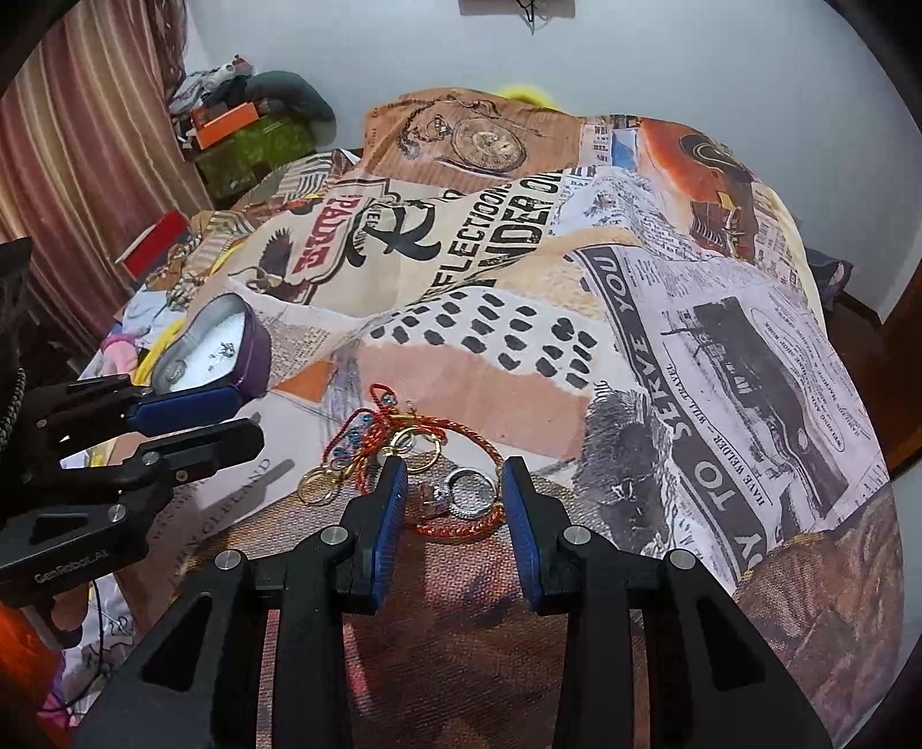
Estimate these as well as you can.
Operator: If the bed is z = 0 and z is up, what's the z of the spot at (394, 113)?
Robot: 2.2 inches
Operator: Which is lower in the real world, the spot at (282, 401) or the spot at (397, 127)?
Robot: the spot at (282, 401)
